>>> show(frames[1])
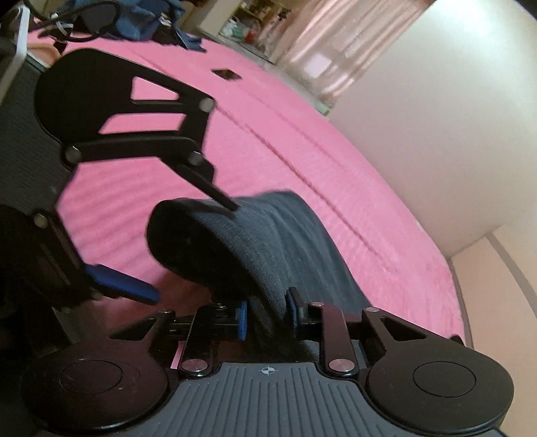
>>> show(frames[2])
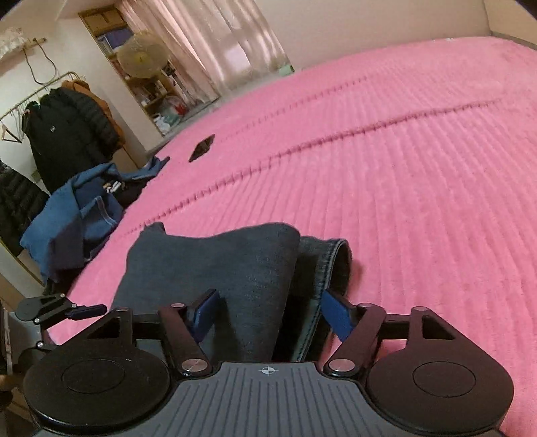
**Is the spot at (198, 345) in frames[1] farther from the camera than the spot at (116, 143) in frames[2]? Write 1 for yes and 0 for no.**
0

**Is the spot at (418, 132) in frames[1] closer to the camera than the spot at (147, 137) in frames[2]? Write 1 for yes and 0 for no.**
1

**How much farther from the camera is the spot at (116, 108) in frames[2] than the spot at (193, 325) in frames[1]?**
156.7 centimeters.

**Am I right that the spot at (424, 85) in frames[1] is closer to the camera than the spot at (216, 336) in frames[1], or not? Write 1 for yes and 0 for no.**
0

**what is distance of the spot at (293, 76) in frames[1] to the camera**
About 192.4 centimeters.

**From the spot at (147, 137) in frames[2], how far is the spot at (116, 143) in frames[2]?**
About 73.4 centimeters.

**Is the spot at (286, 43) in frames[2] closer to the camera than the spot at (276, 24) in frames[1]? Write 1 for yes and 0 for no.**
1

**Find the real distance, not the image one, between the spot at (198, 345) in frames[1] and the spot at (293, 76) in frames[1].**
About 236.6 centimeters.

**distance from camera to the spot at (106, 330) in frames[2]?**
About 7.1 centimeters.

